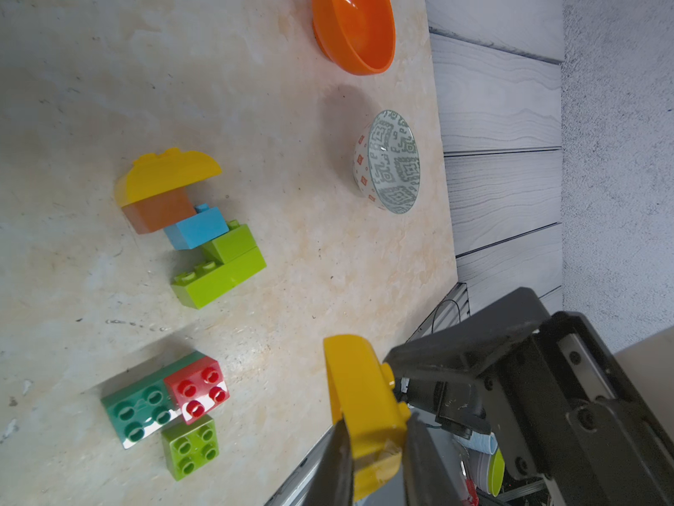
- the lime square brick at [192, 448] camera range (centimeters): 22.2
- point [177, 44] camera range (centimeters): 23.7
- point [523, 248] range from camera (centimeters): 55.0
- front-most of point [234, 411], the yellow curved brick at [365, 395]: yellow curved brick at [365, 395]
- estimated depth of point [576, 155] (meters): 0.472
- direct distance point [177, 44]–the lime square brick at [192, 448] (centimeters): 28.4
